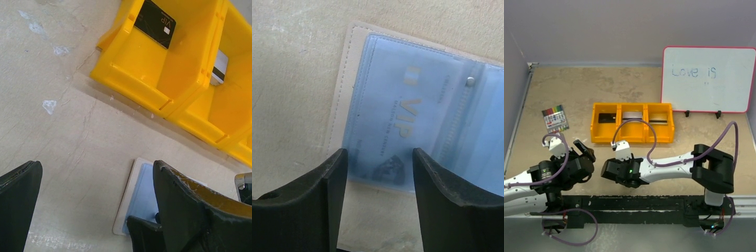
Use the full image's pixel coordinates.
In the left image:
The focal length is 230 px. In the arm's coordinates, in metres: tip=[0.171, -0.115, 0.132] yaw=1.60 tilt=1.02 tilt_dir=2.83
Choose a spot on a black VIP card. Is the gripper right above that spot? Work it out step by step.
Black VIP card: at (155, 22)
Spot straight below the gripper: (48, 159)
Offset right in the image ≈ 0.151 m
Offset up in the image ≈ 0.203 m
Image right, in the arm's axes = (cos(yaw), sin(yaw)) = (cos(1.60), sin(1.60)) = (-0.029, 1.000)
Image up, in the arm's axes = (-sin(yaw), cos(yaw)) = (-1.000, -0.029)
Move = offset right · image right + offset up · image up = 0.151 · (-0.029, 1.000) + 0.203 · (-1.000, -0.029) = (-0.207, 0.145) m
Goal = tip + move = (0.171, -0.115) + (-0.207, 0.145) = (-0.036, 0.030) m
Length of the move = √((-0.207)² + 0.145²) = 0.253 m
Lined up (within 0.02 m)? 0.253 ≥ 0.02, so no
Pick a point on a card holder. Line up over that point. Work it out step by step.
Card holder: at (139, 194)
Spot straight below the gripper: (48, 159)
Offset right in the image ≈ 0.128 m
Offset up in the image ≈ -0.050 m
Image right, in the arm's axes = (cos(yaw), sin(yaw)) = (cos(1.60), sin(1.60)) = (-0.029, 1.000)
Image up, in the arm's axes = (-sin(yaw), cos(yaw)) = (-1.000, -0.029)
Move = offset right · image right + offset up · image up = 0.128 · (-0.029, 1.000) + (-0.050) · (-1.000, -0.029) = (0.046, 0.129) m
Goal = tip + move = (0.171, -0.115) + (0.046, 0.129) = (0.217, 0.014) m
Length of the move = √(0.046² + 0.129²) = 0.137 m
Lined up before moving (within 0.02 m)? 0.137 ≥ 0.02, so no
